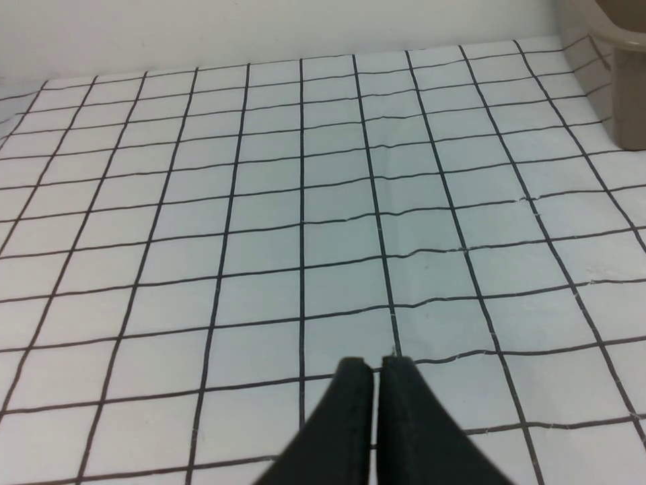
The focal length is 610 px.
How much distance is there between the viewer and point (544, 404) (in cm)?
30.0

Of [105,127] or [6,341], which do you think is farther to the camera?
[105,127]

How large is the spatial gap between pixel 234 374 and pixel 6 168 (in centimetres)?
33.2

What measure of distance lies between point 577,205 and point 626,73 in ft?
0.314

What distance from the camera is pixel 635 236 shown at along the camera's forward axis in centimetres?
38.5

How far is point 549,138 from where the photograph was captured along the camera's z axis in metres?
0.485

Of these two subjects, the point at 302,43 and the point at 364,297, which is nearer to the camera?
the point at 364,297

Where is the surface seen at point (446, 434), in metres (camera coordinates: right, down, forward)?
(0.017, 0.027, 0.084)

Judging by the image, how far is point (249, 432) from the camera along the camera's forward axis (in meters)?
0.315

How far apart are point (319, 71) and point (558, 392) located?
16.72 inches

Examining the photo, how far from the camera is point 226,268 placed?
0.413 metres

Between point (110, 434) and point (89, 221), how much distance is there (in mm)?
199

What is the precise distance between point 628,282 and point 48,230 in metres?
0.405

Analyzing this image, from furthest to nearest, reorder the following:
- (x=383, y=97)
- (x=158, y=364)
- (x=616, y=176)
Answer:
(x=383, y=97)
(x=616, y=176)
(x=158, y=364)

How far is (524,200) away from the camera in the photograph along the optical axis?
0.428 metres

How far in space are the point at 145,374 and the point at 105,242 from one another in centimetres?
13.5

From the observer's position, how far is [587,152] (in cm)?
46.2

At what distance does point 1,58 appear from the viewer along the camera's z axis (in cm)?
67.0

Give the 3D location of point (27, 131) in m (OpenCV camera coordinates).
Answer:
(-0.276, -0.104, 0.595)

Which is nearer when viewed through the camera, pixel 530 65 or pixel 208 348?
pixel 208 348

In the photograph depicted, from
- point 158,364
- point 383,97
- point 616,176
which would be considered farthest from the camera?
point 383,97

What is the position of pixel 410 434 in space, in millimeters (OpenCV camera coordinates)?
(12, 27, 85)

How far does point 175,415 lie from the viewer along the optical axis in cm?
32.9
